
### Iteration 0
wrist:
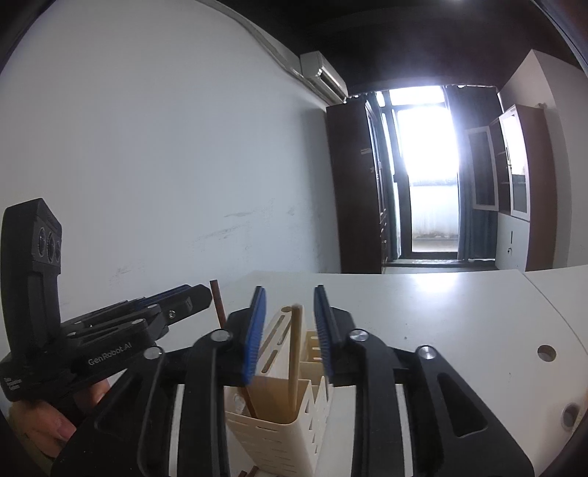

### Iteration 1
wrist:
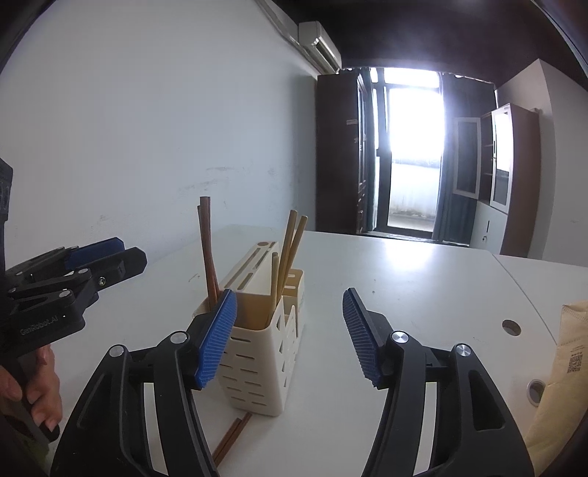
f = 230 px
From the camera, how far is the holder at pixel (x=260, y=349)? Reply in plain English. Roughly 0.6 feet.
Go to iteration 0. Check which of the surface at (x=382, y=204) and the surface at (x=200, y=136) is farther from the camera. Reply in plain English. The surface at (x=382, y=204) lies farther out.
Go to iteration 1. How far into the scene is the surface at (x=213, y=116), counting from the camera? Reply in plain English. The surface at (x=213, y=116) sits about 2.9 feet away.
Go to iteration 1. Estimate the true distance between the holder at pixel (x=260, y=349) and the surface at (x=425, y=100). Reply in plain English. Looks like 10.9 feet.
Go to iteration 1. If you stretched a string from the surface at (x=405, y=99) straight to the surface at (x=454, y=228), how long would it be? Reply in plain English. They're about 6.1 feet apart.
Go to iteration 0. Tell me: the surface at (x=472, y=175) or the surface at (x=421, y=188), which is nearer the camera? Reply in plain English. The surface at (x=472, y=175) is the nearer one.
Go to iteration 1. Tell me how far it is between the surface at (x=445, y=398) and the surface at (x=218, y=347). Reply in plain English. Just about 0.3 feet.
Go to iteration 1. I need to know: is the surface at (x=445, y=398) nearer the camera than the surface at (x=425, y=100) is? yep
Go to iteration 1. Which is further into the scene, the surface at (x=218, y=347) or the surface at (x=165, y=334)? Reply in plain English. The surface at (x=165, y=334) sits farther back.
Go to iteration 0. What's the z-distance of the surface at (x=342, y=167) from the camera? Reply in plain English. I'd say 6.8 feet.
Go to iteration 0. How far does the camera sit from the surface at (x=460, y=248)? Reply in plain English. Somewhere near 7.7 feet.
